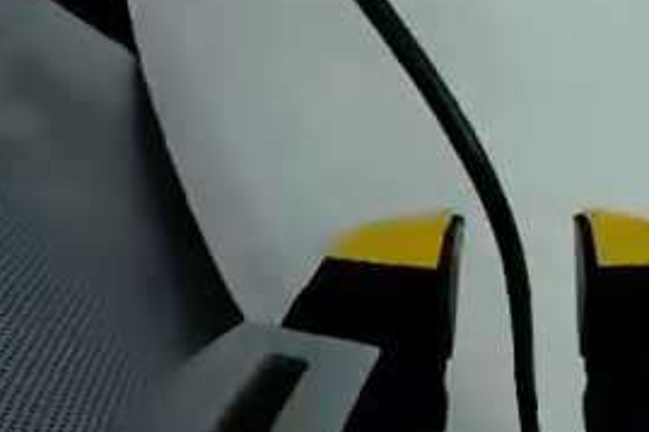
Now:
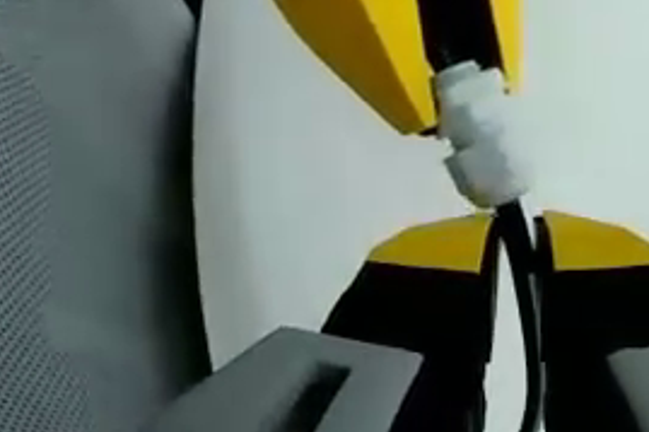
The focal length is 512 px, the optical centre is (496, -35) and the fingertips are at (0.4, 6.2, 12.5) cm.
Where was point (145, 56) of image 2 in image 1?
[100, 95]
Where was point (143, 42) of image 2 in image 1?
[92, 83]
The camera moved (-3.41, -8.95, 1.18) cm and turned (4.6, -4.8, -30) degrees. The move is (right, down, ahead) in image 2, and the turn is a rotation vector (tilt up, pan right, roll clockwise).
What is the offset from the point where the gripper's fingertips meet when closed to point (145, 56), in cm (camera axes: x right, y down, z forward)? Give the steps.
Match in image 1: (100, 95)
Lens distortion: too large to triangulate
Depth by eye ≈ 26.7 cm
Right of the camera ≈ -22.4 cm
Down from the camera ≈ 5.8 cm
From the fingertips = (right, down, depth) - fingertips = (-22.4, 5.8, 26.7) - (0.4, 6.2, 12.5) = (-22.8, -0.4, 14.2) cm
Between the fingers? no
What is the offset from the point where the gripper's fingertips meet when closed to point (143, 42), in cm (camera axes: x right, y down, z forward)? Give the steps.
Match in image 1: (92, 83)
Lens distortion: too large to triangulate
Depth by eye ≈ 26.7 cm
Right of the camera ≈ -22.5 cm
Down from the camera ≈ 4.9 cm
From the fingertips = (right, down, depth) - fingertips = (-22.5, 4.9, 26.7) - (0.4, 6.2, 12.5) = (-22.9, -1.3, 14.2) cm
Between the fingers? no
